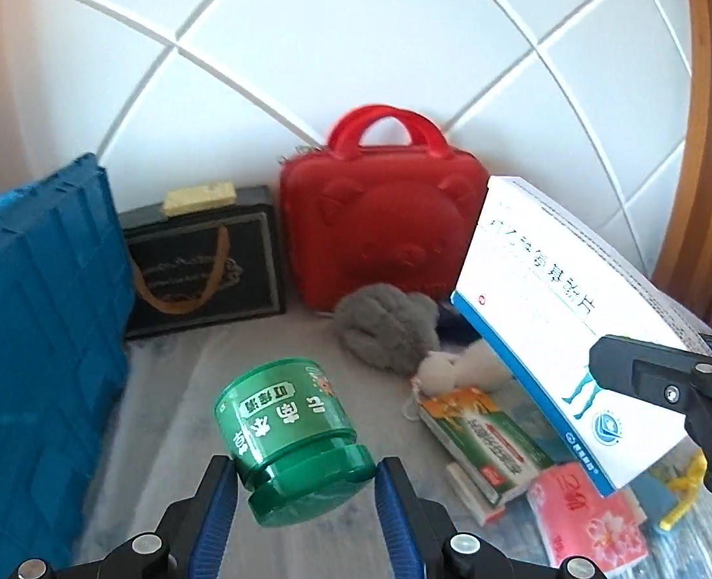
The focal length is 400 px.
The distance between the lens and the glossy green jar at [292, 439] is 10.4cm.
The spot at pixel [158, 481] is at a depth of 34.5cm.
Depth-wise, of the spot at pixel [17, 364] and the spot at pixel [71, 265], the nearer is the spot at pixel [17, 364].
Taking depth into account, the spot at pixel [588, 142] and the glossy green jar at [292, 439] are 86.2cm apart.
